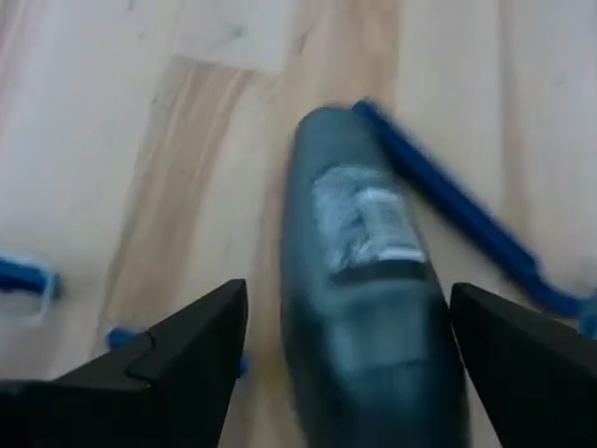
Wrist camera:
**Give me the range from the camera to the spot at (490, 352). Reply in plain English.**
The picture puts the spot at (490, 352) at a depth of 8.5 cm.

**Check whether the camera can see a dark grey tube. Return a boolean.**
True

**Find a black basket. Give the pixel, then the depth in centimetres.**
I'd need a view that shows the black basket, and this one doesn't.

